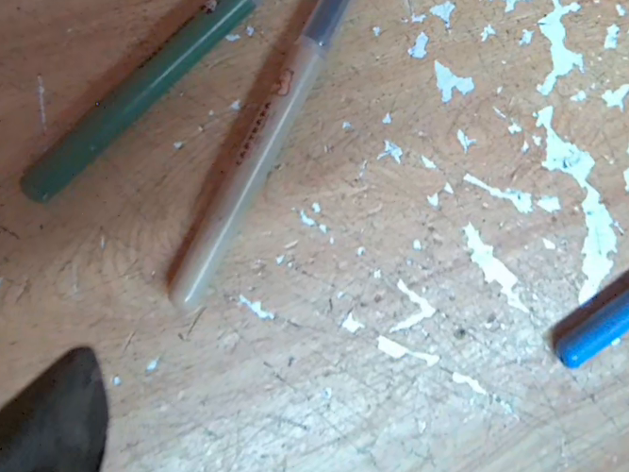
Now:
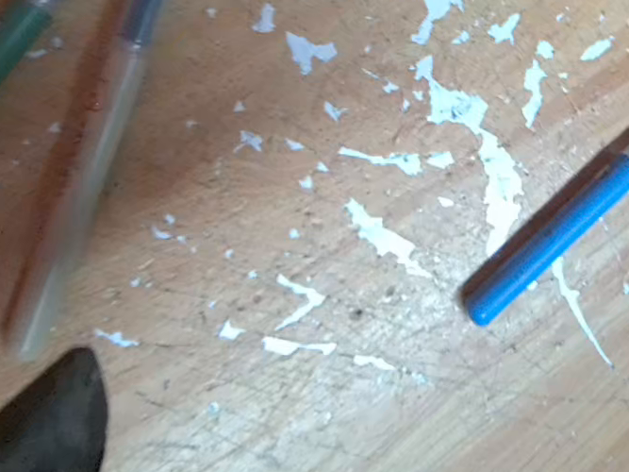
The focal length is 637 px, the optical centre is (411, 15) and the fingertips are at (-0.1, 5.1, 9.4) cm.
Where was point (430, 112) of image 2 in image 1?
[545, 158]
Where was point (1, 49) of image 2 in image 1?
[213, 27]
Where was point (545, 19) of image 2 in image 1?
out of view
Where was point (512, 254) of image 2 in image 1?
[601, 307]
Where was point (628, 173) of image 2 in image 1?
out of view
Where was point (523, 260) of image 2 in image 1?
[610, 315]
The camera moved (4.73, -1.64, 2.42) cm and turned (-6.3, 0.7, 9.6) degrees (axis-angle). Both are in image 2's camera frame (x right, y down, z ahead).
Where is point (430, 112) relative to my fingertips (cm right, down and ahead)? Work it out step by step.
In image 1: (545, 158)
Lens distortion: small
Without the rotation = (545, 158) rotated by (6.3, -0.7, -9.6) degrees = (551, 63)
Parallax in x = 551 - 430 = 121 px
Pixels from centre = 551 - 411 = 140 px
Depth = (focal length * move right - pixels from centre * move ahead) / parallax = (637 * 4.73 - 140 * 2.42) / 121 = (3013.01 - 338.8) / 121 = 2674.21 / 121 = 22.1 cm
Right of the camera: about 0.6 cm
Down from the camera: about 3.2 cm
From the fingertips = (right, down, depth) - fingertips = (0.6, 3.2, 22.1) - (-0.1, 5.1, 9.4) = (0.7, -1.9, 12.7) cm
Between the fingers? no
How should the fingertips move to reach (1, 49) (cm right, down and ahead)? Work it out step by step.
In image 1: (213, 27)
Lens distortion: small
Without the rotation = (213, 27) rotated by (6.3, -0.7, -9.6) degrees = (203, -9)
Parallax in x = 203 - 1 = 202 px
Pixels from centre = 203 - 411 = -208 px
Depth = (focal length * move right - pixels from centre * move ahead) / parallax = (637 * 4.73 - (-208) * 2.42) / 202 = (3013.01 - (-503.36)) / 202 = 3516.37 / 202 = 17.4 cm
Right of the camera = (x - centre x) * depth / focal length = (1 - 411) * 17.4 / 637 = -11.2 cm
Down from the camera = (y - centre y) * depth / focal length = (49 - 15) * 17.4 / 637 = 0.9 cm
From the fingertips = (right, down, depth) - fingertips = (-11.2, 0.9, 17.4) - (-0.1, 5.1, 9.4) = (-11.1, -4.2, 8.0) cm
Between the fingers? no
